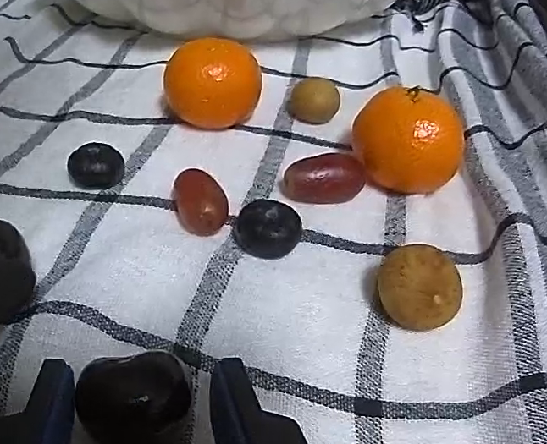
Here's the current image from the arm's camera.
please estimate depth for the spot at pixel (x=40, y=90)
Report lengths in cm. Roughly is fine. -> Approx. 25 centimeters.
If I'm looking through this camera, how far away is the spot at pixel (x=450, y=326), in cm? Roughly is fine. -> Approx. 16 centimeters.
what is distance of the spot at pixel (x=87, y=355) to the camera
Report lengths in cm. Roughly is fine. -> Approx. 14 centimeters.
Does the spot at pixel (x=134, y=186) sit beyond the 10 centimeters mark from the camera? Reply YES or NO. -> YES.
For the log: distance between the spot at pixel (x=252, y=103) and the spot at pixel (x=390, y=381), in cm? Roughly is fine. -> Approx. 14 centimeters.
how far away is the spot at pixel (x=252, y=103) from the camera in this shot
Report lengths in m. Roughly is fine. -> Approx. 0.23 meters.
